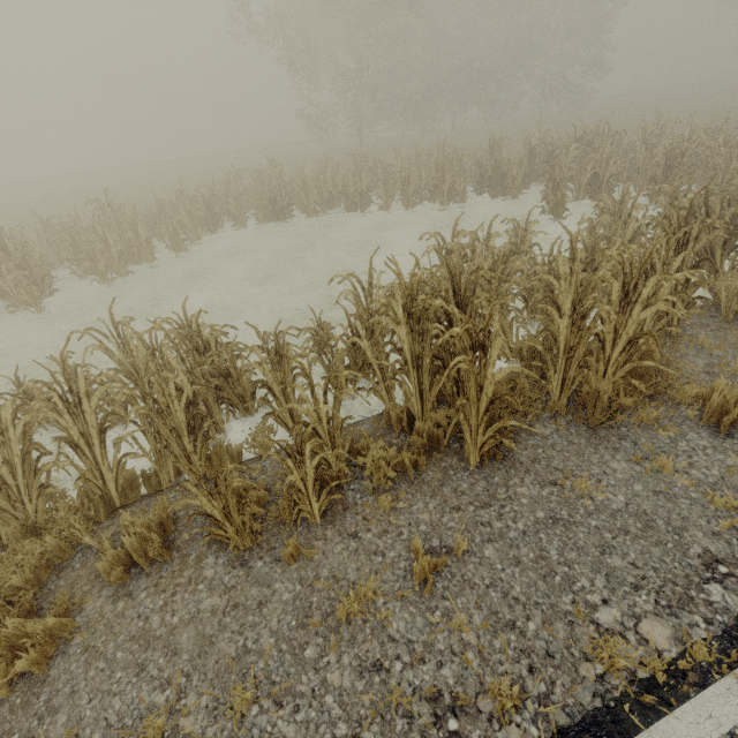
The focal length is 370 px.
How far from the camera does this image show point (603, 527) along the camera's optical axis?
10.5 feet

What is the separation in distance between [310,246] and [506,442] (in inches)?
473

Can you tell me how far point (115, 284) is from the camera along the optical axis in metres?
11.9

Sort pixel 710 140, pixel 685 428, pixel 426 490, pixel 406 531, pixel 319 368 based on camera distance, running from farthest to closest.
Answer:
1. pixel 710 140
2. pixel 319 368
3. pixel 685 428
4. pixel 426 490
5. pixel 406 531

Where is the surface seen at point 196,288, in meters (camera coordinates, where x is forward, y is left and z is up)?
(11.36, 5.31, 2.47)

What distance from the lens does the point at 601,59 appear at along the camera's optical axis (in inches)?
1187

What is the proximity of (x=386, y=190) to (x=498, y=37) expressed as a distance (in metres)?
27.9

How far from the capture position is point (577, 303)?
12.1 feet

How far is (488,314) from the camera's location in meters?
2.87

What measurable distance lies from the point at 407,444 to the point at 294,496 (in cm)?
144

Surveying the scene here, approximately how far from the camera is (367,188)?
574 inches

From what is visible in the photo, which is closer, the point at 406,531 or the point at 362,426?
the point at 406,531

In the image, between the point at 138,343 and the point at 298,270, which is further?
the point at 298,270

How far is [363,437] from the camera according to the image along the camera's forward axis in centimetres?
418

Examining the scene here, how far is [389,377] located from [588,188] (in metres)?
12.0

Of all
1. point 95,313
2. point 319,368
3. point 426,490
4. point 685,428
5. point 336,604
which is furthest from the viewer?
point 95,313

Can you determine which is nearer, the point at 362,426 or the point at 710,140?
the point at 362,426

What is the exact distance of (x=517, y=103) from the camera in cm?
3431

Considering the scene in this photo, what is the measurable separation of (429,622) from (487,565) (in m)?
0.66

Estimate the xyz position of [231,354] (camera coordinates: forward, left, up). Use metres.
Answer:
(4.86, 1.82, 0.19)

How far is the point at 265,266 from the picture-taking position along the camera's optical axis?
12.3 meters

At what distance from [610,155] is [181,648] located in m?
15.4
